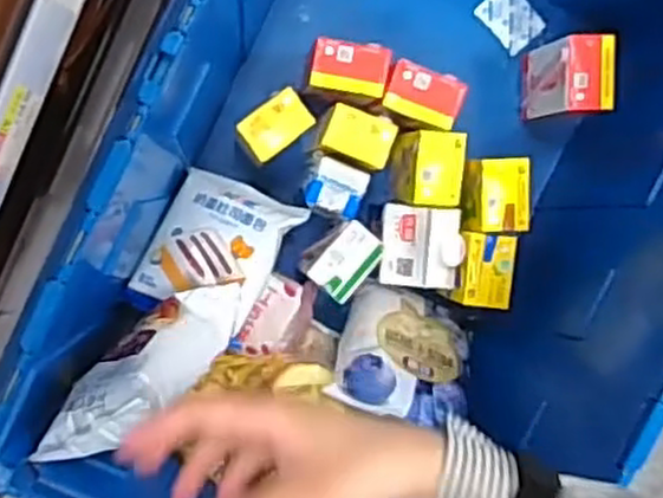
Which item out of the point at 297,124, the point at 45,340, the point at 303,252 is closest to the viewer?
the point at 45,340

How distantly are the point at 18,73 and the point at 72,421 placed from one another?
0.237 metres

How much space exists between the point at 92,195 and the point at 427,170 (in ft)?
1.055

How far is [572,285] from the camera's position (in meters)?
0.825

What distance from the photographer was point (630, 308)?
2.540 feet

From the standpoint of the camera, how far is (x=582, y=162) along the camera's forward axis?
2.840 ft

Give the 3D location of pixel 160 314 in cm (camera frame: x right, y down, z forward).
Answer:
(-13.7, 5.1, 67.6)

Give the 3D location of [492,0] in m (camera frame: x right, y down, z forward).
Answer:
(0.150, -0.237, 0.859)

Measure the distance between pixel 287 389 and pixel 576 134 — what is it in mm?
381

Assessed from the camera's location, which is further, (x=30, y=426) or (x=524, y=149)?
(x=524, y=149)

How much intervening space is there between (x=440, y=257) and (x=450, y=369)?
0.325ft

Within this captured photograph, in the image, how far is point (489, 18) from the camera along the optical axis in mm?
859

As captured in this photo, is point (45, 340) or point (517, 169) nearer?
point (45, 340)

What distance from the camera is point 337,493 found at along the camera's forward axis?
0.415 meters

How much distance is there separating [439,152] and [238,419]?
0.383 m

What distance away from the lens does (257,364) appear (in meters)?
0.747

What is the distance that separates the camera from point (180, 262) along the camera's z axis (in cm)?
75.1

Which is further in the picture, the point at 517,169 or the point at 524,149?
the point at 524,149

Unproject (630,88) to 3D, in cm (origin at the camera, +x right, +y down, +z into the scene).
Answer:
(26.8, -14.6, 82.9)

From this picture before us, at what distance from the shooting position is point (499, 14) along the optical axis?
86.1 centimetres

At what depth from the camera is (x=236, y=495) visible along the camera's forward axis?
47.6 centimetres

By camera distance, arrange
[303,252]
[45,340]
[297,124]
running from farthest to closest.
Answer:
1. [303,252]
2. [297,124]
3. [45,340]

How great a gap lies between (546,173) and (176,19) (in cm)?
47.3
